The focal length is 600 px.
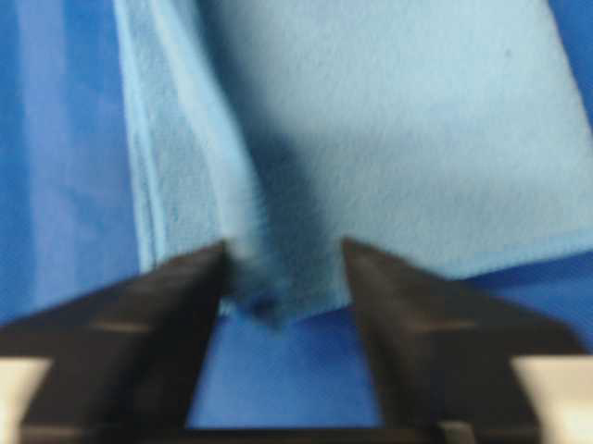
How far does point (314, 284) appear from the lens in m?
0.200

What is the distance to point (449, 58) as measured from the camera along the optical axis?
0.698 feet

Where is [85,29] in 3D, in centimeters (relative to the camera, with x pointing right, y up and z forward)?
(-7.9, 7.8, 23.1)

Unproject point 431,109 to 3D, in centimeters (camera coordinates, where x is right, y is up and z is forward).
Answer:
(4.8, 4.2, 20.9)

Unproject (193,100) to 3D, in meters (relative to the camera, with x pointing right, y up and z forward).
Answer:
(-0.034, 0.045, 0.207)

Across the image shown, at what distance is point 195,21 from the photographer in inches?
8.60

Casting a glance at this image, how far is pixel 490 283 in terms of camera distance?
205 millimetres

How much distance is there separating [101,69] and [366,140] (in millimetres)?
103

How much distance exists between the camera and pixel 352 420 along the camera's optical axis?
19.9 cm

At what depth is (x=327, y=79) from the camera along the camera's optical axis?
21.3 centimetres

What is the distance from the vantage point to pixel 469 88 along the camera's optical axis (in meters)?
0.210

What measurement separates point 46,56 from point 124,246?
8.1 cm

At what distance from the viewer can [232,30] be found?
0.219 meters

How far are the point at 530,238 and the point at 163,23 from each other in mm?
147

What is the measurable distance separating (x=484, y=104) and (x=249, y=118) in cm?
8.2

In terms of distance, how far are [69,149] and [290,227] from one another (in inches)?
3.46

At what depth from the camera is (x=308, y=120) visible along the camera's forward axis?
211mm

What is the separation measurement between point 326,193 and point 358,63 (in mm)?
49
